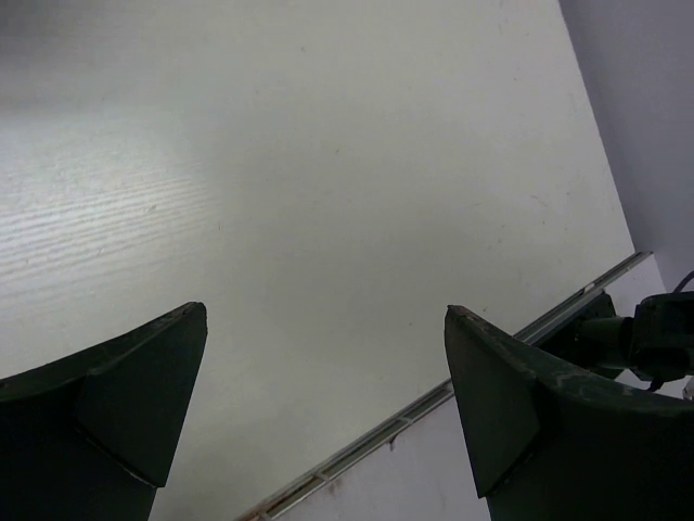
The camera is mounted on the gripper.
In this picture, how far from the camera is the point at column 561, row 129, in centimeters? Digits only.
61.2

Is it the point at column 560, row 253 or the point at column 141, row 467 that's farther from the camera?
point at column 560, row 253

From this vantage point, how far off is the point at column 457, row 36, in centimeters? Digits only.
51.1

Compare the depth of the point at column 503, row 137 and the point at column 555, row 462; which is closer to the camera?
point at column 555, row 462

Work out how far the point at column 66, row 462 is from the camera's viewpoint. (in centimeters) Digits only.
7.6

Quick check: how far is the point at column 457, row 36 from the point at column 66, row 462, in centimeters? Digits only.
56.9

